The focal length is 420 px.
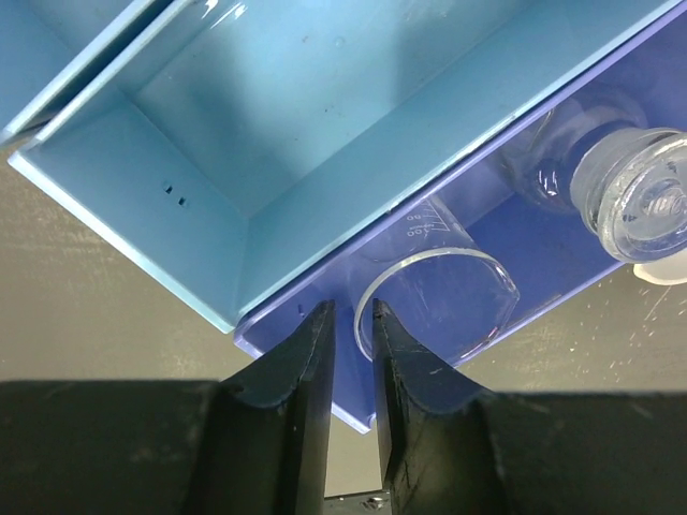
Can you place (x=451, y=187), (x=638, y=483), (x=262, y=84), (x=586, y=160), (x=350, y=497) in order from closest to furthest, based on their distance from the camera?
(x=638, y=483) < (x=586, y=160) < (x=262, y=84) < (x=451, y=187) < (x=350, y=497)

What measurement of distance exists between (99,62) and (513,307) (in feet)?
0.50

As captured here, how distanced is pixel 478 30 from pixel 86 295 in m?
0.22

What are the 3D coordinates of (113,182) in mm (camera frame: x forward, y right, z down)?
(124, -70, -22)

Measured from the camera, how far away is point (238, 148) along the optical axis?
6.96 inches

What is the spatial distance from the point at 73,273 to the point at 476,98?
0.20 metres

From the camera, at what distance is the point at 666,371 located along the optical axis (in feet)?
1.00

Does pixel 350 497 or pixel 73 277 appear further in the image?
pixel 350 497

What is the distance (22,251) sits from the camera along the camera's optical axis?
0.19m

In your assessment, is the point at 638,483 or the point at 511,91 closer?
the point at 638,483

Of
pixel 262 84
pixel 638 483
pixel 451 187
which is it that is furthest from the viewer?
pixel 451 187

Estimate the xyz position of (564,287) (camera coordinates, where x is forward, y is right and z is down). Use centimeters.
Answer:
(15.6, 8.1, 1.1)

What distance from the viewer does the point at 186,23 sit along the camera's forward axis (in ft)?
0.47

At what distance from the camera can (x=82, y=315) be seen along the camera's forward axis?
8.39 inches

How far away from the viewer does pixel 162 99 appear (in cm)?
16.3

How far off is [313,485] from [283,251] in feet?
0.24

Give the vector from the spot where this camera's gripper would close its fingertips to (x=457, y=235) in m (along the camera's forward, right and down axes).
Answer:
(0.005, 0.039, -0.028)

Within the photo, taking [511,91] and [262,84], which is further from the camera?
[262,84]

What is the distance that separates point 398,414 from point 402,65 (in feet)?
0.47

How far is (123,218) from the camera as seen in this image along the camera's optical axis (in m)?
0.12

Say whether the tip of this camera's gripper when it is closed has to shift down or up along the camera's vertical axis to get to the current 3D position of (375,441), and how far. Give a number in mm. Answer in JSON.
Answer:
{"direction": "down", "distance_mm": 112}

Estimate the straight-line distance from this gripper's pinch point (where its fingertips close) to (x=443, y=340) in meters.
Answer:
0.04

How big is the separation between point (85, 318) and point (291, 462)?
0.19 metres

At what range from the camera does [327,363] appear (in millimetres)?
131

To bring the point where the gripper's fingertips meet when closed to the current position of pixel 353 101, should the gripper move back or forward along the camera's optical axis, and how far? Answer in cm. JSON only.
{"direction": "forward", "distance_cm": 2.4}

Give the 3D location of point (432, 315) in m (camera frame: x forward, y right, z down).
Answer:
(0.174, 0.034, 0.024)

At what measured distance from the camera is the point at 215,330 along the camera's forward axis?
0.23 meters
